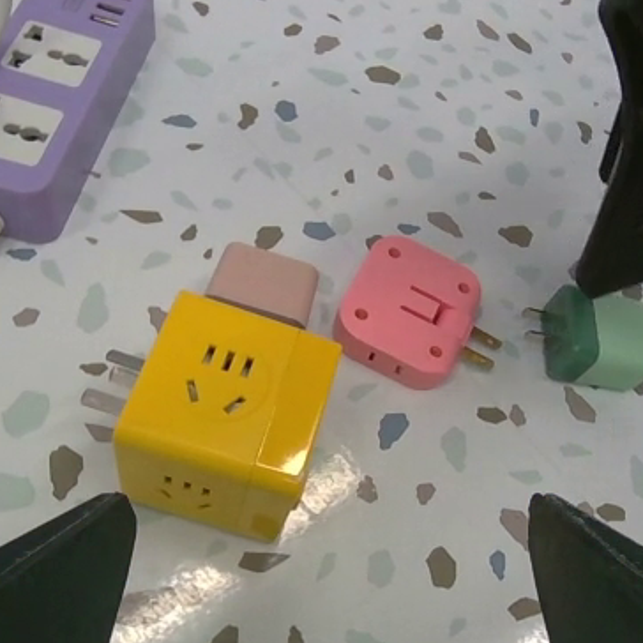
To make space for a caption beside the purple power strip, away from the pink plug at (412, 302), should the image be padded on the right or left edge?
left

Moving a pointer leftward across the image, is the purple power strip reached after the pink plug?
yes

